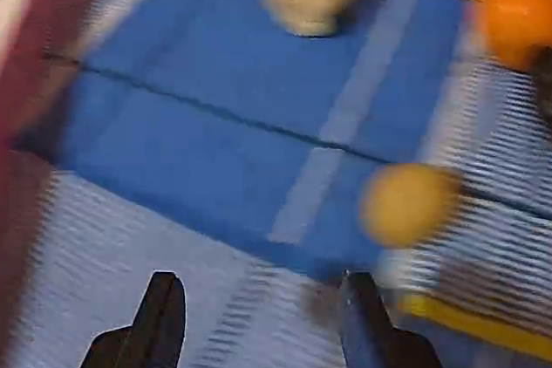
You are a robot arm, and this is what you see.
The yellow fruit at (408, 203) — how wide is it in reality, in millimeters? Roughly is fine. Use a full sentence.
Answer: The width of the yellow fruit at (408, 203) is 31 mm.
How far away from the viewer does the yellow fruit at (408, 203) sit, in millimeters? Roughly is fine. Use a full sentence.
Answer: Relative to the camera, the yellow fruit at (408, 203) sits at a depth of 159 mm.
